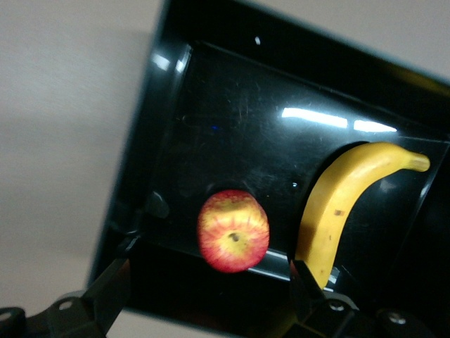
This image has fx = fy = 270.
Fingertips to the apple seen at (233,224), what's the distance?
3.1 inches.
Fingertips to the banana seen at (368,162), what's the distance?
7.6 inches.
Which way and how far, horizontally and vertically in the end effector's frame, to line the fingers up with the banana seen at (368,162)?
Right 5.8 inches and up 2.5 inches.
